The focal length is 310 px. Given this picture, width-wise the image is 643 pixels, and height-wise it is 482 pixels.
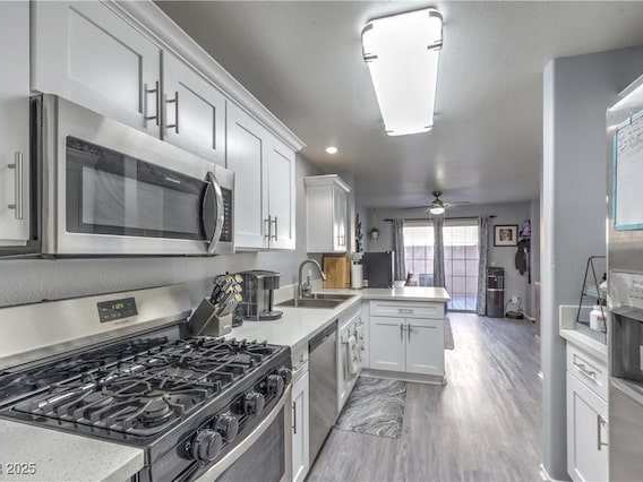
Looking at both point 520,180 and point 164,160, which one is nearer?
point 164,160

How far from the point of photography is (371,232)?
7676 millimetres

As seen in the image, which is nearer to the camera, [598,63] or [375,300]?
[598,63]

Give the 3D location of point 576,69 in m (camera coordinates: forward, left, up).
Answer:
(1.65, -1.40, 0.94)

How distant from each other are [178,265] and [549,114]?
222cm

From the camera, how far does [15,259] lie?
1006 mm

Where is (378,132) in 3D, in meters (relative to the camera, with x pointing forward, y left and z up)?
(2.74, -0.51, 0.95)

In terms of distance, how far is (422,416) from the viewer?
250 centimetres

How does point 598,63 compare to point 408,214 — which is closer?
point 598,63

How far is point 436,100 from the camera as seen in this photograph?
6.97ft

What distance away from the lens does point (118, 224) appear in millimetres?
977

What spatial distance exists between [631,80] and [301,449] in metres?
2.63

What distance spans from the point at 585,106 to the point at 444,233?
19.0ft

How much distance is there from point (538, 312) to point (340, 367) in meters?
4.43

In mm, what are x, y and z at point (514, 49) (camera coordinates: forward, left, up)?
(1569, -997, 988)

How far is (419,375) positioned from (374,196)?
355cm

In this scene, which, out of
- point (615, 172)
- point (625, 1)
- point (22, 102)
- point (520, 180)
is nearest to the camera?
point (22, 102)

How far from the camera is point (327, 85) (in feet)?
6.41

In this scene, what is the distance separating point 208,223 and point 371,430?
1.98 meters

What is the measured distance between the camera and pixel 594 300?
1662 millimetres

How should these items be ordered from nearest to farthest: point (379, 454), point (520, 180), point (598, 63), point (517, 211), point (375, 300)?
point (598, 63)
point (379, 454)
point (375, 300)
point (520, 180)
point (517, 211)

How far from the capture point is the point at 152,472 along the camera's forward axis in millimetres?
701

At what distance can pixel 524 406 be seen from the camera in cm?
262
